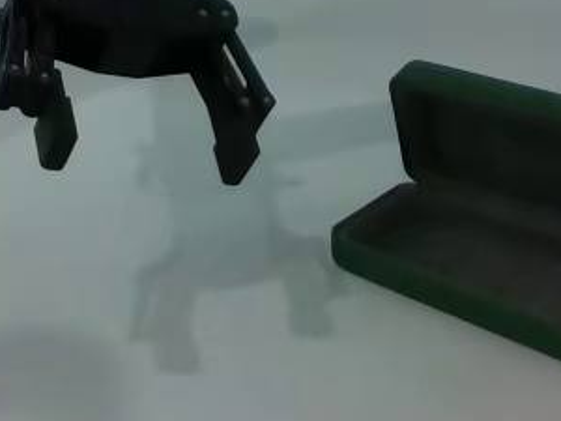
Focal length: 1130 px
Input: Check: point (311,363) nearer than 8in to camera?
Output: No.
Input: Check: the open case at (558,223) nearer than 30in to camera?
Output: Yes.
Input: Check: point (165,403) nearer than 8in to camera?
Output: No.
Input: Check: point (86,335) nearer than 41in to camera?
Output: Yes.
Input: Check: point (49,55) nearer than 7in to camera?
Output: No.
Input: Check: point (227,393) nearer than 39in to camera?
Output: Yes.
